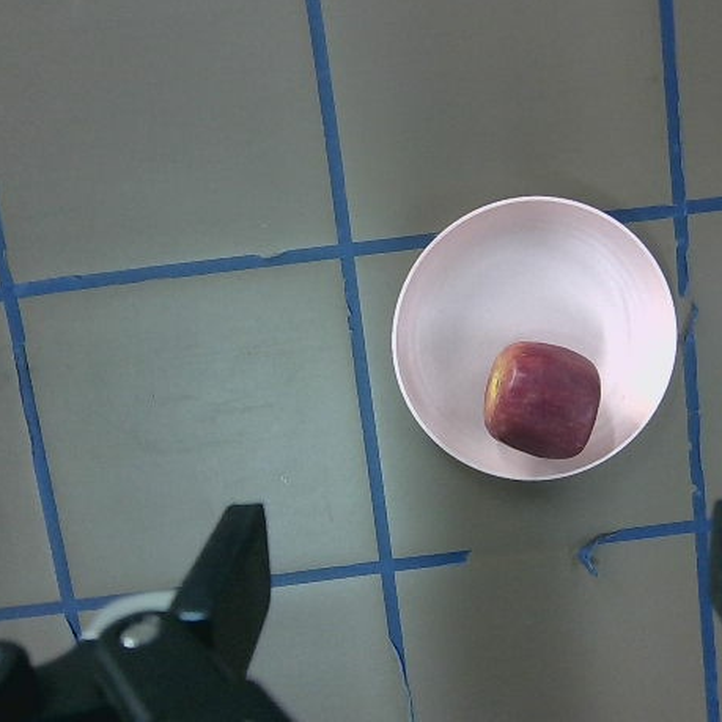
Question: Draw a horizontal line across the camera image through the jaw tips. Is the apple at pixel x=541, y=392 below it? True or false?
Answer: False.

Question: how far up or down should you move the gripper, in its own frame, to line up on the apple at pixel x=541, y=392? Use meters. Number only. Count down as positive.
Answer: 0.054

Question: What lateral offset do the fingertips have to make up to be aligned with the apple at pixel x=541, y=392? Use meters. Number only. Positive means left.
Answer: -0.048

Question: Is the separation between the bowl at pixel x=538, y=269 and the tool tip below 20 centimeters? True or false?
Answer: False.

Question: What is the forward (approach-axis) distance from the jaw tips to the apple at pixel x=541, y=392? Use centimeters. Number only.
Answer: 29.3

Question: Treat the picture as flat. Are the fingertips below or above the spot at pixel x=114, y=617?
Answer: Above.

